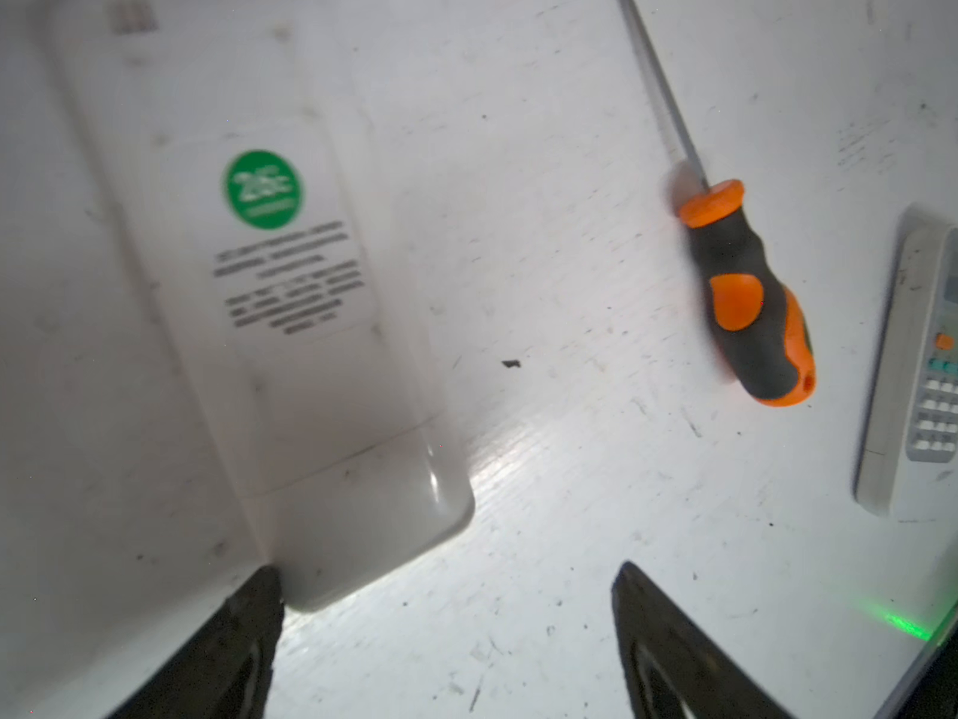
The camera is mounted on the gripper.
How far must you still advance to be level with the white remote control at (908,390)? Close to 9.5 centimeters.
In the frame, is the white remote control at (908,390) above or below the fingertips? The white remote control at (908,390) appears above the fingertips in the frame.
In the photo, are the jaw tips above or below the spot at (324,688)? The jaw tips appear above the spot at (324,688) in the photo.
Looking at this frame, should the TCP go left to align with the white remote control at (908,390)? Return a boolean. False
